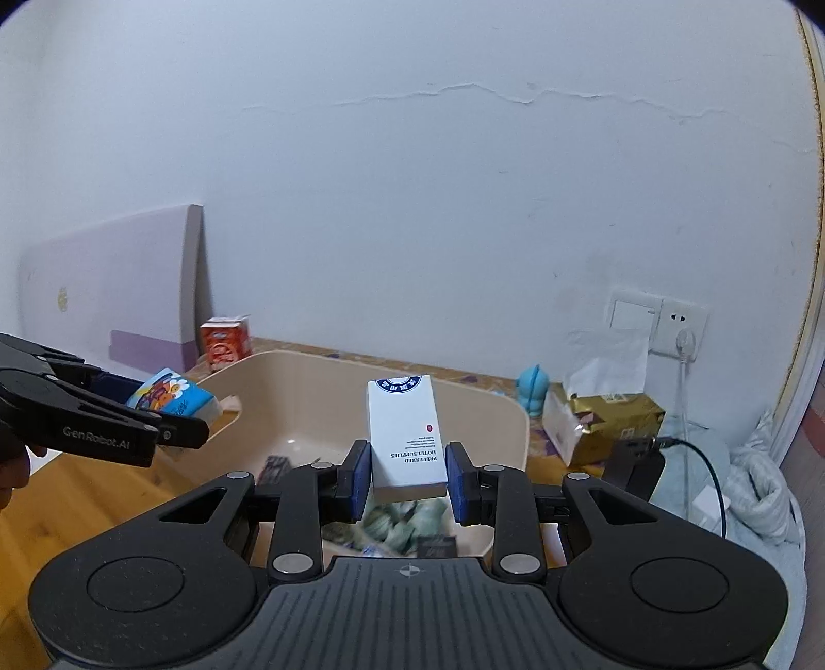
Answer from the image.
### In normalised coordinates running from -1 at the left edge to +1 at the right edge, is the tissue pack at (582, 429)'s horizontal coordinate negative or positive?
Positive.

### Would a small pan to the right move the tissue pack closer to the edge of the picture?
No.

